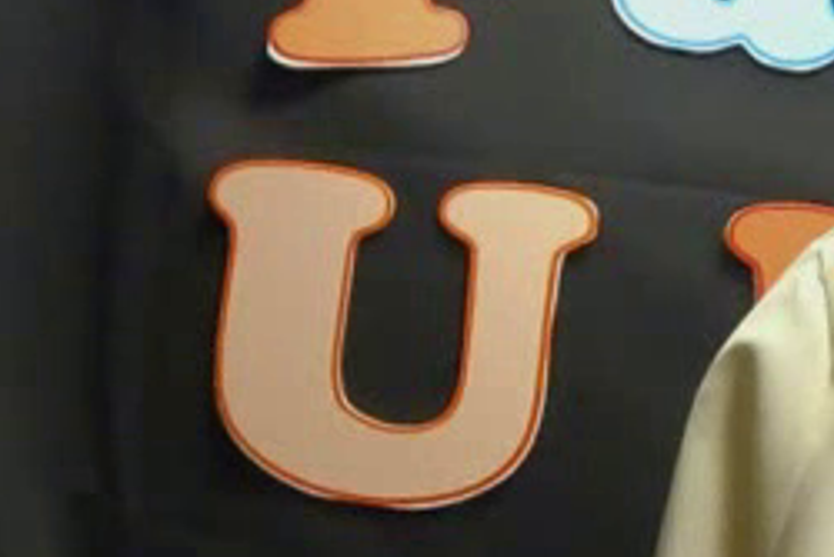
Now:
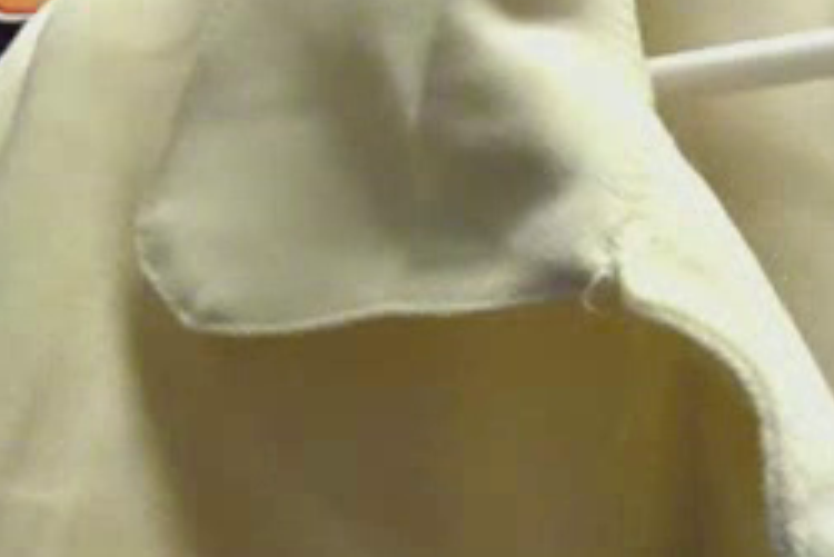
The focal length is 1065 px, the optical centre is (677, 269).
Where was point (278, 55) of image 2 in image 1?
out of view
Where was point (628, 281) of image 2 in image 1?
out of view
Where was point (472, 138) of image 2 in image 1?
out of view
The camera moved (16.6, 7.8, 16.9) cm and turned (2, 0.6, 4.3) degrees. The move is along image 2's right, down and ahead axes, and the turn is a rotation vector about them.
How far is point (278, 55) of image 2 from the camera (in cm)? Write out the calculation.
Same point in image 1: out of view, so can't triangulate
Depth by eye ≈ 16.0 cm
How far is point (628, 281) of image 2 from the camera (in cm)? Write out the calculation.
Same point in image 1: out of view, so can't triangulate
Depth by eye ≈ 11.6 cm
